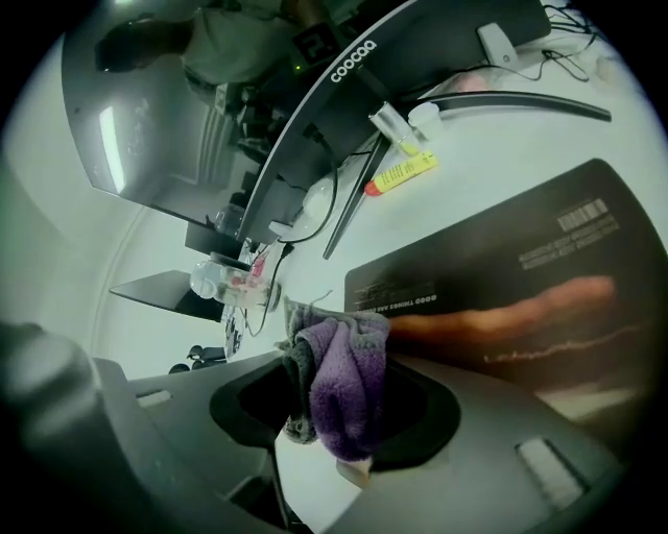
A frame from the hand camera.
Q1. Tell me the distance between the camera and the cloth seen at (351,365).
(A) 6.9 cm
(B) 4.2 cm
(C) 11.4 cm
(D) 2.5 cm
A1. A

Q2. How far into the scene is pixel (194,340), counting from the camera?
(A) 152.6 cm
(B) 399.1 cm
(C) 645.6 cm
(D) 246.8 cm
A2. A

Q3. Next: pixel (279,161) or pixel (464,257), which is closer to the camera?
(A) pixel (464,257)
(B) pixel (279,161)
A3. A

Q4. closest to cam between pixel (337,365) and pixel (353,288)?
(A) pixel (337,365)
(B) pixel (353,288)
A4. A

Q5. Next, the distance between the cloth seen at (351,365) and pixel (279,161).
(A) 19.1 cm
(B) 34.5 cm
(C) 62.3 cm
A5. A

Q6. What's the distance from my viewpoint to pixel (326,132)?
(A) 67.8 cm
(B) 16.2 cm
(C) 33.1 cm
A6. B

